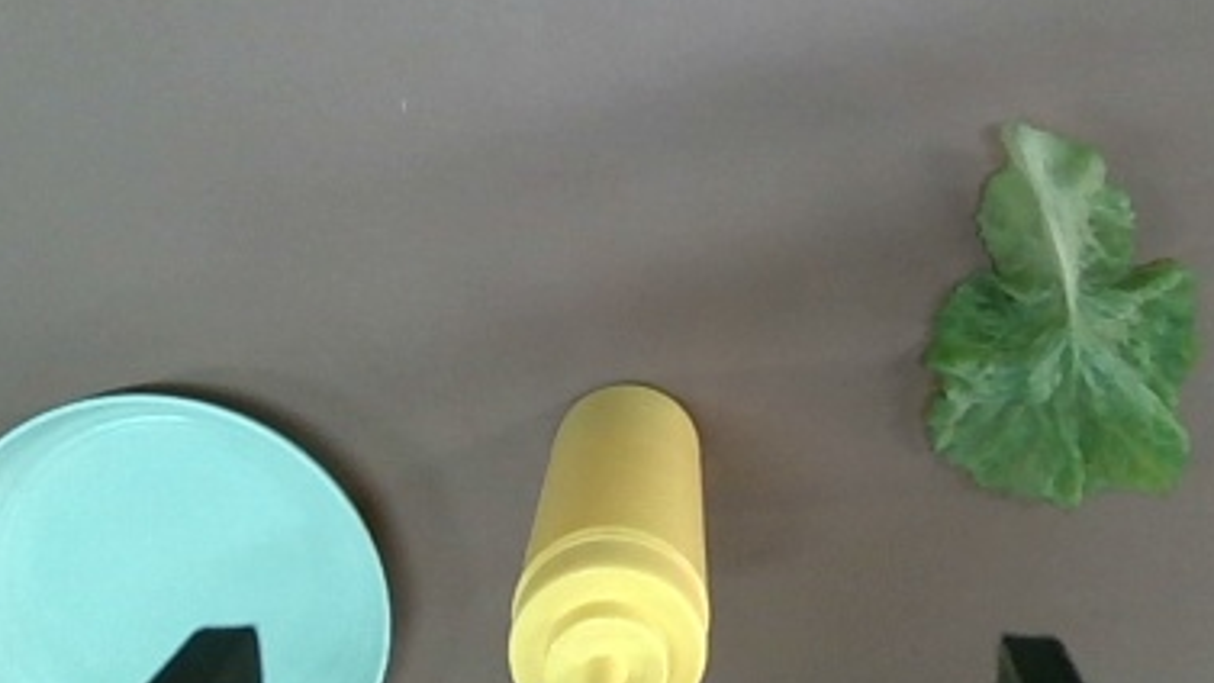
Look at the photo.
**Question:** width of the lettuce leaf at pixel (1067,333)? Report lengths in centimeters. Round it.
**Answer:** Around 11 centimeters

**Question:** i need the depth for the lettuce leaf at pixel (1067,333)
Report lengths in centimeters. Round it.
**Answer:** Around 52 centimeters

